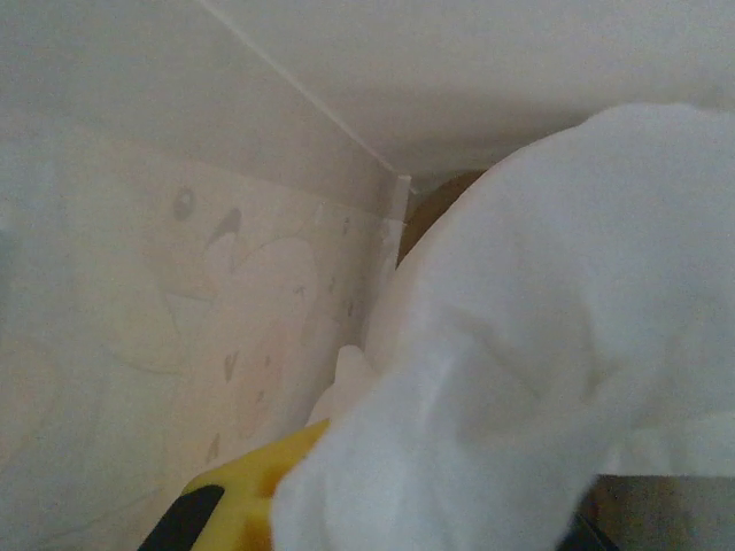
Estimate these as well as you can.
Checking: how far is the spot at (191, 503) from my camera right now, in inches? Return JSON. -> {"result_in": 2.4}
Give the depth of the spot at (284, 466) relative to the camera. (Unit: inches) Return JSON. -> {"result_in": 2.8}
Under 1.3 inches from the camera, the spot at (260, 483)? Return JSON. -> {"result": false}
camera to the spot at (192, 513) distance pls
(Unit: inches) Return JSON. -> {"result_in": 2.3}
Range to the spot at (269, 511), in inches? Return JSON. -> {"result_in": 2.3}
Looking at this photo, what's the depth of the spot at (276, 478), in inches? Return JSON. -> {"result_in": 2.7}
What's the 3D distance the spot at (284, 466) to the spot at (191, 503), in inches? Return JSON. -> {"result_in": 0.6}
